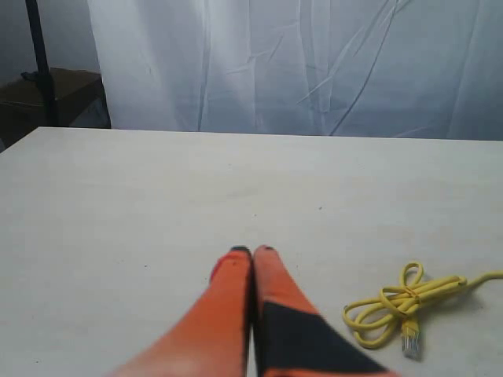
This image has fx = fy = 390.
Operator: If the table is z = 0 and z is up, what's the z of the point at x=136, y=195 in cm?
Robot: It's 0.0 centimeters up.
